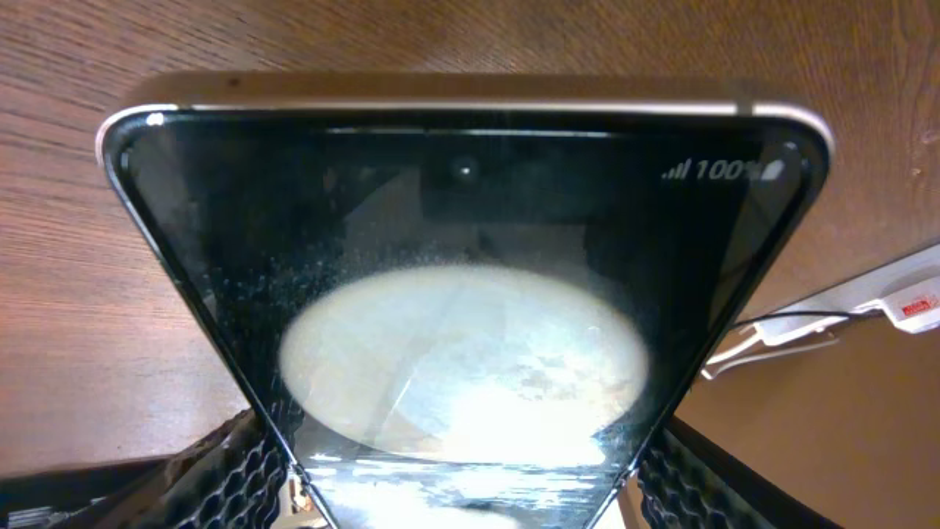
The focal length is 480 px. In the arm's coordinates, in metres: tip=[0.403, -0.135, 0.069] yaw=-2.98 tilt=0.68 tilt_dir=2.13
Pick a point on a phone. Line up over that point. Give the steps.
Phone: at (464, 250)
Where the gripper would land: (465, 434)
Error right in the image ≈ 0.003 m
Error up in the image ≈ 0.050 m
Image right, in the arm's axes = (cos(yaw), sin(yaw)) = (cos(-2.98), sin(-2.98)) = (-0.987, -0.161)
Image up, in the arm's axes = (-sin(yaw), cos(yaw)) = (0.161, -0.987)
Move = error right × image right + error up × image up = 0.003 × (-0.987, -0.161) + 0.050 × (0.161, -0.987) = (0.005, -0.050) m
Goal = tip + move = (0.403, -0.135) + (0.005, -0.050) = (0.408, -0.185) m
Distance to move = √(0.005² + (-0.050)²) = 0.050 m
Lined up already (within 0.02 m)? 0.050 ≥ 0.02, so no
